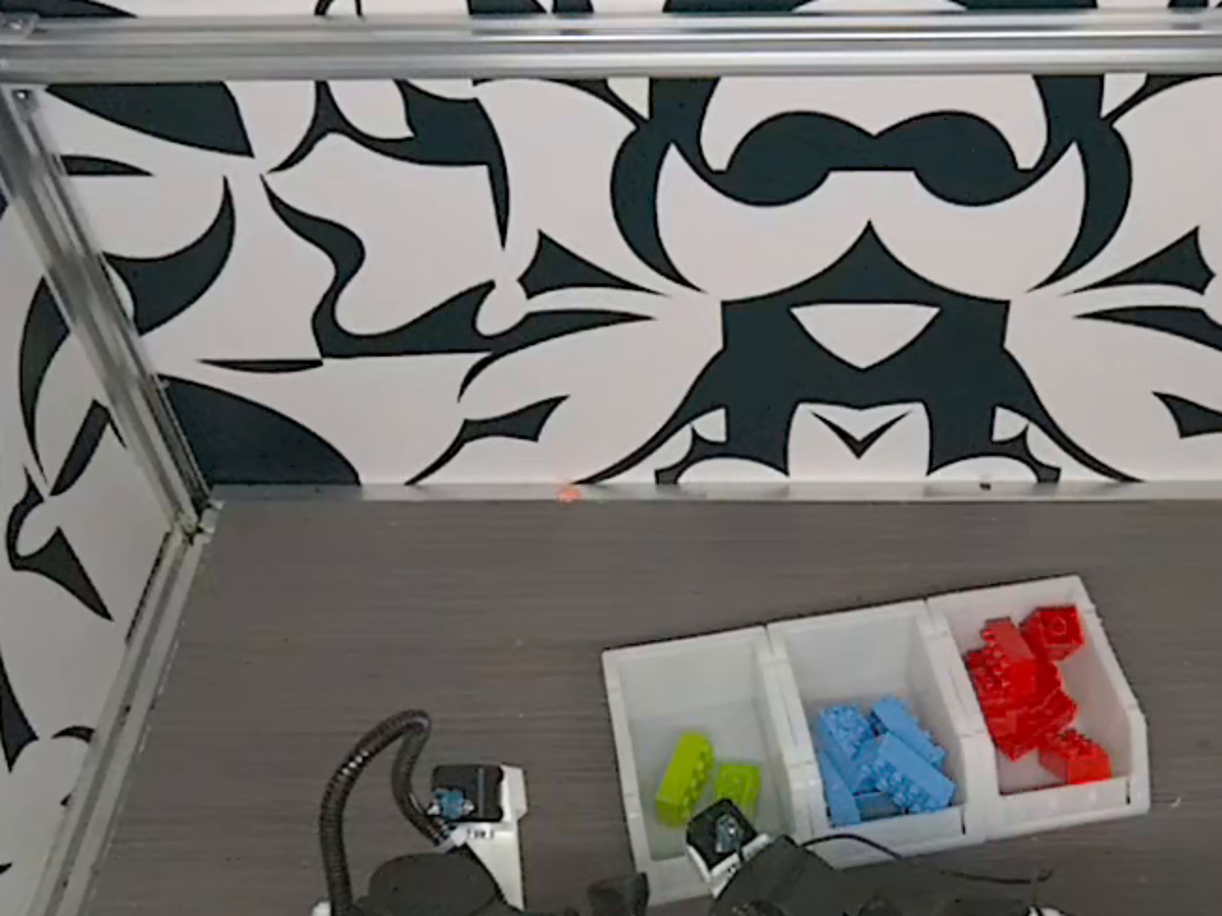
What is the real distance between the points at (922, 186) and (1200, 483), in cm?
39.9
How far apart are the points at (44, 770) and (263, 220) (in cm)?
44.4
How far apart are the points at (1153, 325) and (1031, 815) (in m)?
0.440
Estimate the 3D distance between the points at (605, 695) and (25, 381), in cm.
48.5
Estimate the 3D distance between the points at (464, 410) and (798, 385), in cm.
28.8
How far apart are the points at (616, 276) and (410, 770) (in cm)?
56.2
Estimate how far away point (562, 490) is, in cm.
126.7
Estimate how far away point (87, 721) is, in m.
1.157
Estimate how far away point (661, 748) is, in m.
1.060
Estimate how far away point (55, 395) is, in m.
1.068
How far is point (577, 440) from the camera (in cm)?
123.9
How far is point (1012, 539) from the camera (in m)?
1.249
